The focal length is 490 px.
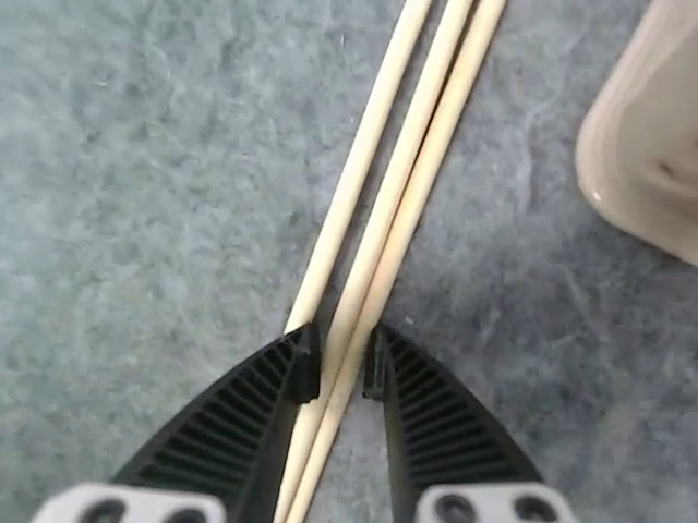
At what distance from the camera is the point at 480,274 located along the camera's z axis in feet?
0.391

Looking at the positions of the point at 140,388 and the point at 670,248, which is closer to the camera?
the point at 670,248

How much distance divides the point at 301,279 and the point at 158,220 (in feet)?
0.147

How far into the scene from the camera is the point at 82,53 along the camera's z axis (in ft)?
0.477

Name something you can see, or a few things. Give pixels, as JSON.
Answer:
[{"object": "basket", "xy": [654, 142]}]

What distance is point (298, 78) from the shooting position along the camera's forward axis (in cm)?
13.1

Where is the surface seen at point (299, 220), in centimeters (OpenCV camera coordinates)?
(-1.6, -1.1, 13.0)

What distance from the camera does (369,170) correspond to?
0.126 m

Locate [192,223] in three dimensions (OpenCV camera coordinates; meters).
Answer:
(-0.046, -0.010, 0.136)

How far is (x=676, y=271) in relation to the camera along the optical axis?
0.362ft

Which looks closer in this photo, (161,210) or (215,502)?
(215,502)

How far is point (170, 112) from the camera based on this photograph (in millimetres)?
139

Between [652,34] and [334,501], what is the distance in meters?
0.136

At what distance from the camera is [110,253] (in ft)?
0.462

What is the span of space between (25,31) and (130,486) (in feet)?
0.482

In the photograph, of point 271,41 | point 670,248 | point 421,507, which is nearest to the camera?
point 421,507

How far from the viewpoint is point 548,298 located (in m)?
0.116

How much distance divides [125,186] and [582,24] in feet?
0.415
